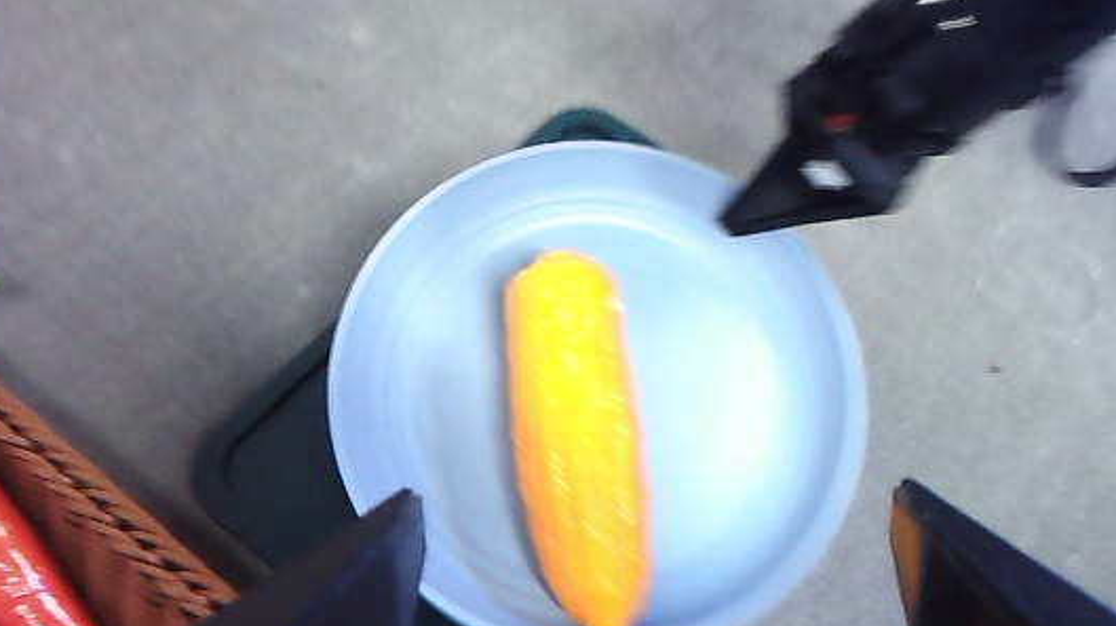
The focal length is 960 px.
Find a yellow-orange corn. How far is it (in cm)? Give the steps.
Pixel: (576, 433)
Endpoints: (515, 454), (640, 439)
Apparent size = √((640 - 515)² + (454 - 439)²) = 126 px
Actual size ≈ 4.6 cm
Depth = focal length · actual size / apparent size = 960 · 4.6 / 126 = 35.0 cm
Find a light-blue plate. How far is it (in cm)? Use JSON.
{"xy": [741, 338], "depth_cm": 40.4}
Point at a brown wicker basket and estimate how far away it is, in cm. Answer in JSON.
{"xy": [146, 587], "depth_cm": 32.7}
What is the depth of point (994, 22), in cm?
29.6
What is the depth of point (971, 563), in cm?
9.7
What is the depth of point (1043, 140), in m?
0.556
